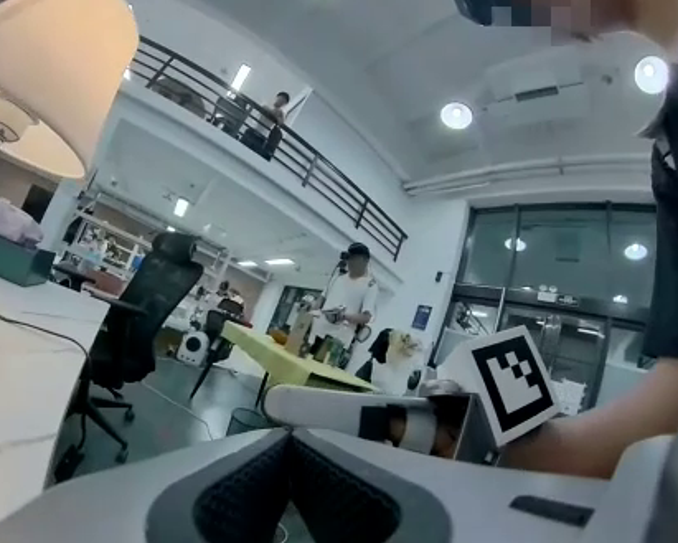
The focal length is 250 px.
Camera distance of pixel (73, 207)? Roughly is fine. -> Pixel (73, 207) lies at roughly 173 centimeters from the camera.
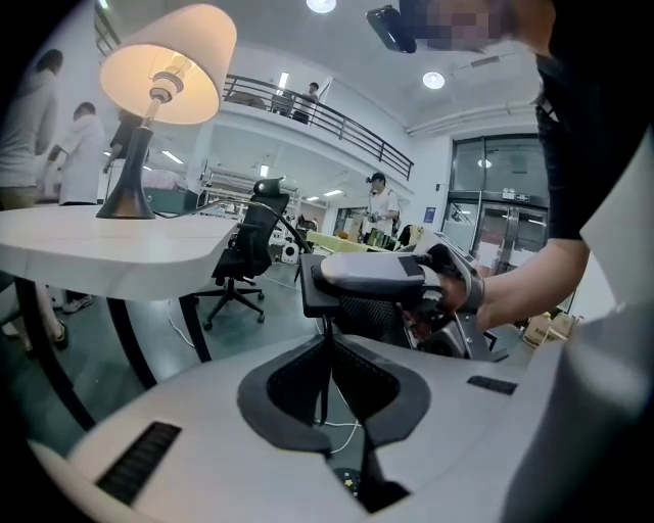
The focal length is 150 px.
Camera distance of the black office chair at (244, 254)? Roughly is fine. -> The black office chair at (244, 254) lies at roughly 96 centimeters from the camera.
